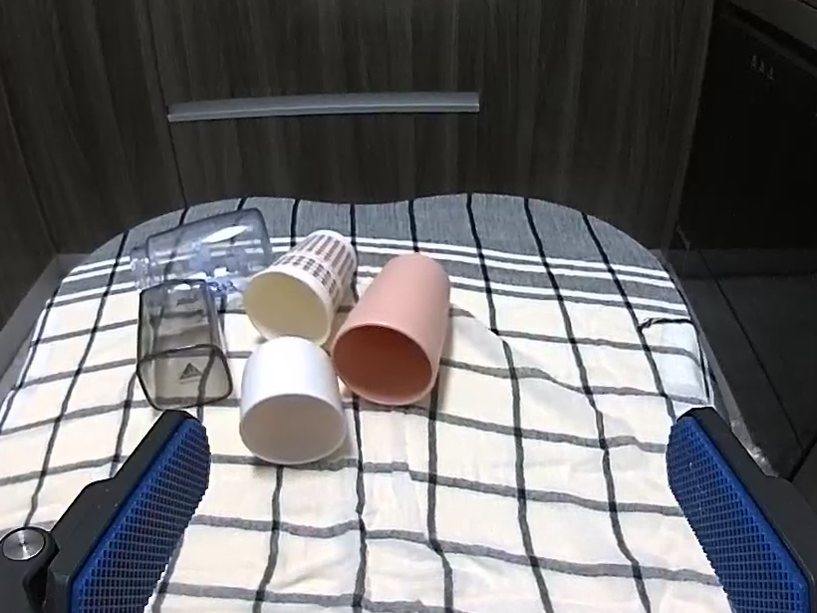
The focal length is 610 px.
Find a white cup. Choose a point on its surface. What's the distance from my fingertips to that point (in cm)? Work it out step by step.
Where the fingertips would meet: at (442, 418), depth ≈ 12.9 cm
White cup: at (292, 400), depth ≈ 35.8 cm
Ahead = object depth - fingertip depth = 35.8 - 12.9 = 22.9 cm
Right of the fingertips ≈ -8.9 cm
Down from the fingertips ≈ 5.5 cm
Distance = sqrt(ahead^2 + right^2 + down^2) = sqrt(22.9^2 + (-8.9)^2 + 5.5^2) = 25.2 cm
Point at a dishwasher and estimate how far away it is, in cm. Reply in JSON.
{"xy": [808, 151], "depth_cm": 68.9}
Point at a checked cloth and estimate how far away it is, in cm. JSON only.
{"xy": [429, 609], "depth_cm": 30.2}
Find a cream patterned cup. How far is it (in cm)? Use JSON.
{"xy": [297, 285], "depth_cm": 45.3}
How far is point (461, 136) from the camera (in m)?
1.13
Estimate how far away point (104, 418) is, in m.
0.41
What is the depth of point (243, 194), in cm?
119.8
